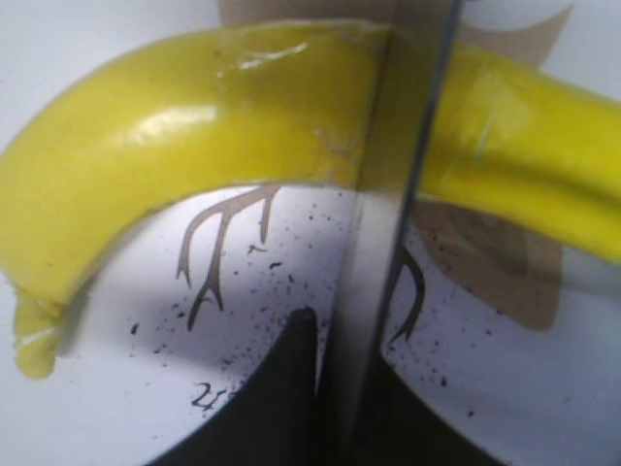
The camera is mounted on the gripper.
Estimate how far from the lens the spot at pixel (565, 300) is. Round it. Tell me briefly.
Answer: Roughly 13 cm.
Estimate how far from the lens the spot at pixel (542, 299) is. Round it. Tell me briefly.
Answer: Roughly 13 cm.
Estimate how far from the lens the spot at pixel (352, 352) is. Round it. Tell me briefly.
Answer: Roughly 9 cm.
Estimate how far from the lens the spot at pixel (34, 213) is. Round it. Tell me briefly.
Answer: Roughly 10 cm.
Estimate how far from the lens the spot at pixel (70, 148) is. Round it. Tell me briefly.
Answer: Roughly 10 cm.
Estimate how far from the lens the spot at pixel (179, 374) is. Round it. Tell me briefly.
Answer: Roughly 13 cm.
